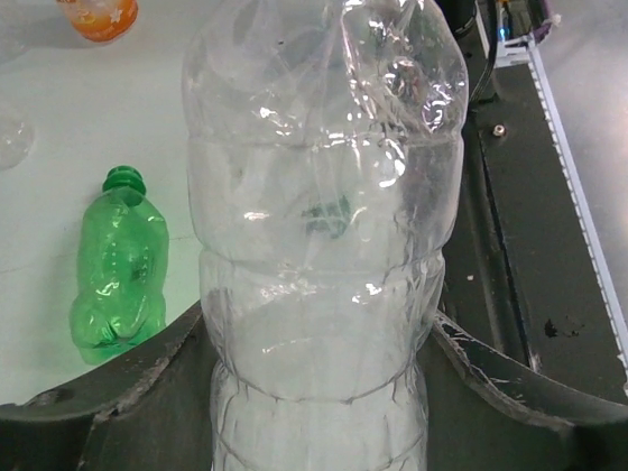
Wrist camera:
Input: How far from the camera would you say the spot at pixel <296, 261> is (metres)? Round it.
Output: About 0.10m.
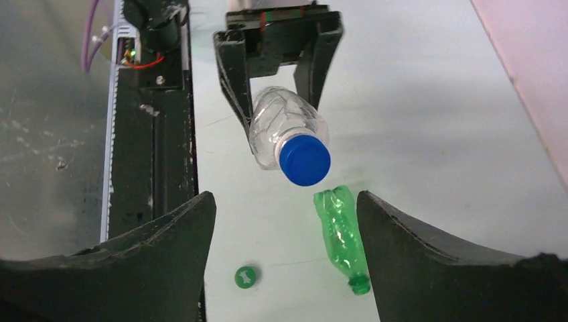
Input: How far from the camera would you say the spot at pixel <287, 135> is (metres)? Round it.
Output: About 0.18m.
